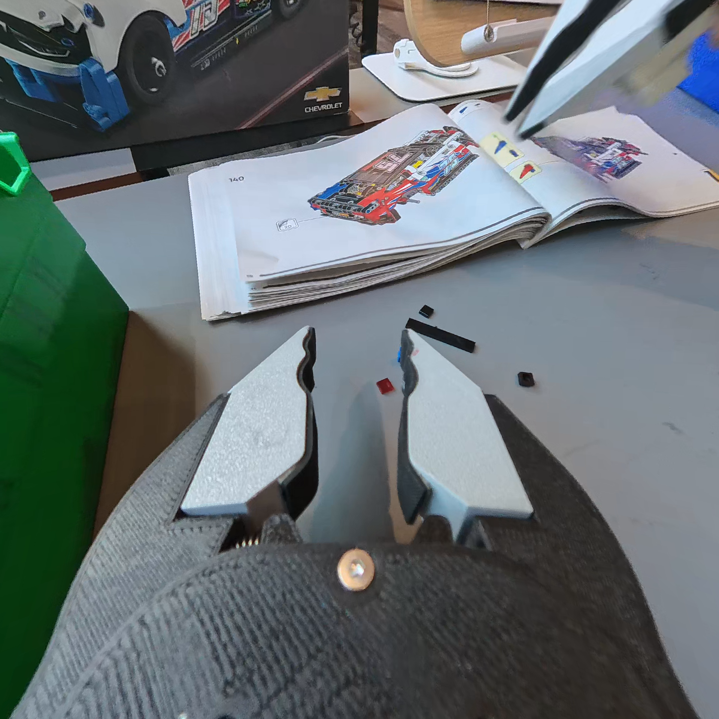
- I'm checking: pixel (713, 199) further than 60 cm from the camera? (yes/no)
- no
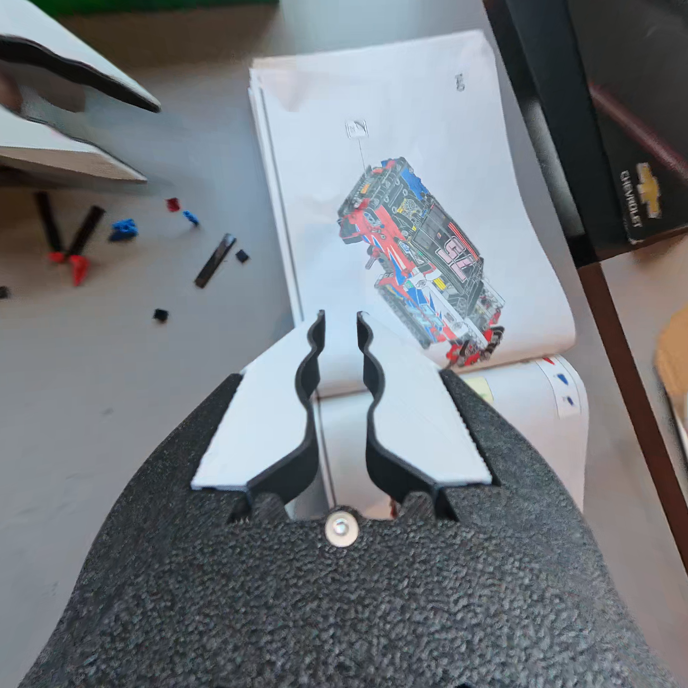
- I'm checking: pixel (277, 379) further than 6 cm from the camera? (yes/no)
- yes
